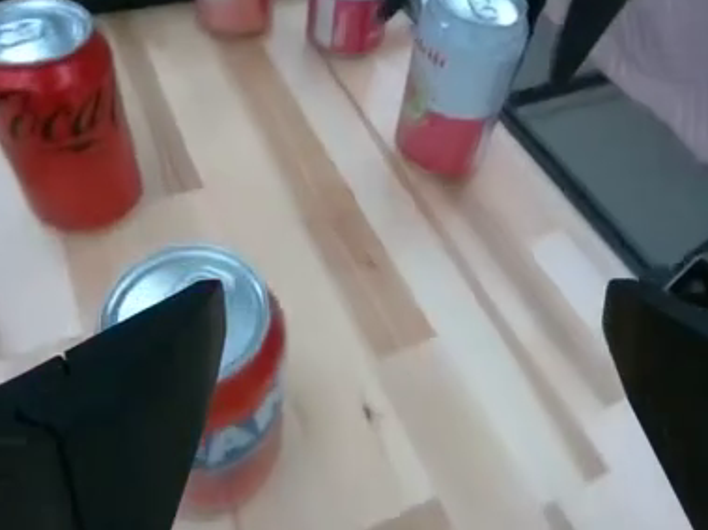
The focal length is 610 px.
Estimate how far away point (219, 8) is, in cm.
50.0
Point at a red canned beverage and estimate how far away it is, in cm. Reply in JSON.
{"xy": [42, 62], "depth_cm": 28.1}
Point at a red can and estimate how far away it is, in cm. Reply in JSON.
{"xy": [240, 437], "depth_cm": 21.7}
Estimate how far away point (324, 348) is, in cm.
33.1
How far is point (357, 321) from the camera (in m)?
0.345
